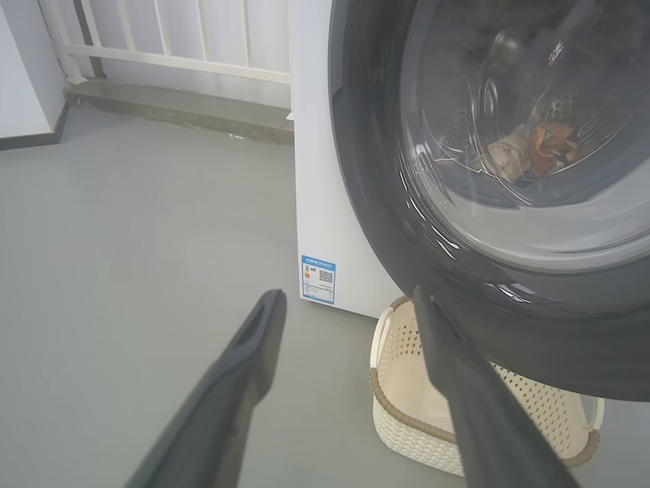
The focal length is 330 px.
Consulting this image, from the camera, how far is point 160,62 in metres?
1.399

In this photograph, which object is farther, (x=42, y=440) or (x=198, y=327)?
(x=198, y=327)

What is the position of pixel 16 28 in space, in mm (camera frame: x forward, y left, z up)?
(1136, 1004, 704)

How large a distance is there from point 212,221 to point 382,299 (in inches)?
21.32

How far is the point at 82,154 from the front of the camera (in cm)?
124.9

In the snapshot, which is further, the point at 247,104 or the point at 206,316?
the point at 247,104

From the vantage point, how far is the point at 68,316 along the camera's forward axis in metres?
0.652

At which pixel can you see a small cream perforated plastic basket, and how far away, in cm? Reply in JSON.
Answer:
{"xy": [413, 400], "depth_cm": 52.3}

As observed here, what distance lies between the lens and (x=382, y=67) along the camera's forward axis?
379mm

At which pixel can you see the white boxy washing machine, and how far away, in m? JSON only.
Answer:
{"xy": [322, 170], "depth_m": 0.492}

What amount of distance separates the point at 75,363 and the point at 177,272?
251 mm

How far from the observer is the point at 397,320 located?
1.714ft

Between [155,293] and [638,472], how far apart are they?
0.898m

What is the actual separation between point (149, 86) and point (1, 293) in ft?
3.929

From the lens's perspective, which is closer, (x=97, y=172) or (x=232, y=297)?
(x=232, y=297)

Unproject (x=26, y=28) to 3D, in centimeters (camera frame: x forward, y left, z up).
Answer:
(120.8, 103.1, 74.7)

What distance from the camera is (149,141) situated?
1.332m

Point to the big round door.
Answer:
(386, 224)

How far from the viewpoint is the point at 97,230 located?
0.873m

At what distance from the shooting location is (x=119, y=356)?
1.907 ft
